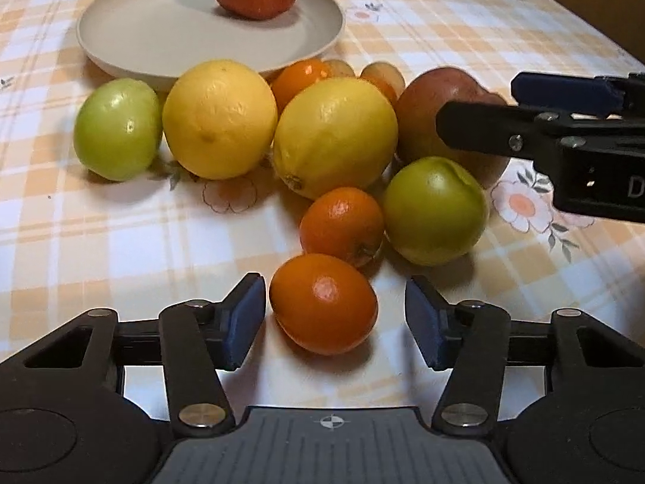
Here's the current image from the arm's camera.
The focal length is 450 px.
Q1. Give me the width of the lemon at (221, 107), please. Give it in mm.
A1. About 52 millimetres, judging by the image.

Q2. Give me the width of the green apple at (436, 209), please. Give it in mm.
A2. About 44 millimetres, judging by the image.

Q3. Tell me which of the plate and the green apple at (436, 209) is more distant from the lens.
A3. The plate, I'd say.

